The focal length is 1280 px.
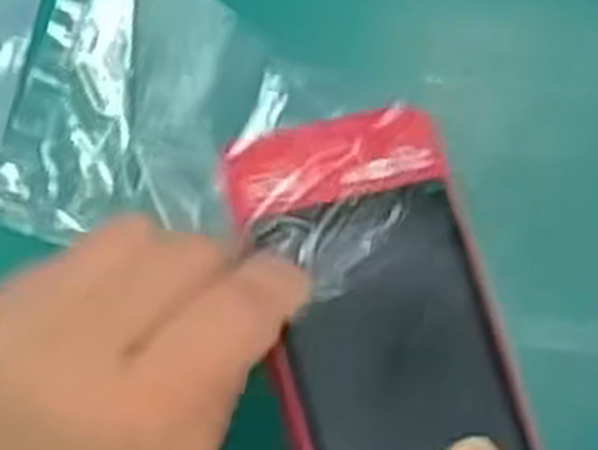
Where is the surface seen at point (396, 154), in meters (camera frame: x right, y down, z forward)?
(0.027, -0.019, 0.349)

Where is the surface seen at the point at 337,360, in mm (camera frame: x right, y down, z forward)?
(10, 35, 327)

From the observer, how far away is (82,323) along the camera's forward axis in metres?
0.298

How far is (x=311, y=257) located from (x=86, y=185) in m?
0.142

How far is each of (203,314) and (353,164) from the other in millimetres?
71

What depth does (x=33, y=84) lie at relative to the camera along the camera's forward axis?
44.8 cm

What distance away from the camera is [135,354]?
28.9cm

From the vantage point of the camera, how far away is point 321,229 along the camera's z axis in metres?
0.334

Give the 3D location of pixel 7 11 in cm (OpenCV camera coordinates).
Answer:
(-9.8, -7.3, 44.9)

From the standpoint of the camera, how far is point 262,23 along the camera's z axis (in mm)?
480

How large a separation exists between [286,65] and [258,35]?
0.049 feet

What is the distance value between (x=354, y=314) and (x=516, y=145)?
0.583ft

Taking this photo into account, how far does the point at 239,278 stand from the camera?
0.990 ft

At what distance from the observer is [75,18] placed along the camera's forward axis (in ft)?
1.460

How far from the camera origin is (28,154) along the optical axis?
448 mm

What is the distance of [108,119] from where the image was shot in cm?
44.9
